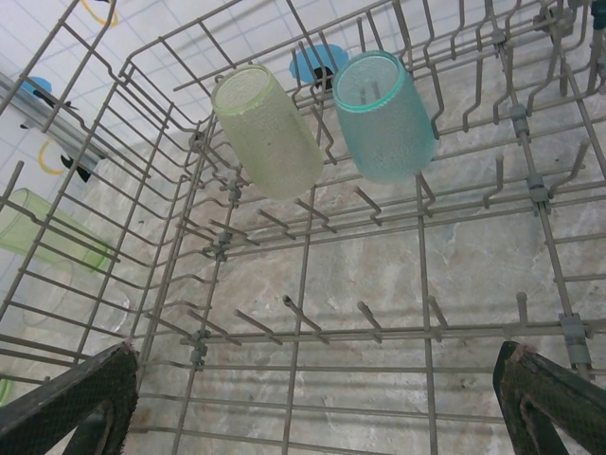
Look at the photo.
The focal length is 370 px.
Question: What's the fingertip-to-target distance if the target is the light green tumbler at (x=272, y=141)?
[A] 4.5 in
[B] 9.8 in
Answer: [B] 9.8 in

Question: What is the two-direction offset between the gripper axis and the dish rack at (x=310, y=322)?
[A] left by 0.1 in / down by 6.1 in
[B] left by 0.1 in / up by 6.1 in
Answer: [A] left by 0.1 in / down by 6.1 in

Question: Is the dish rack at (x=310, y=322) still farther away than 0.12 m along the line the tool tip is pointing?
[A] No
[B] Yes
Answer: [B] Yes

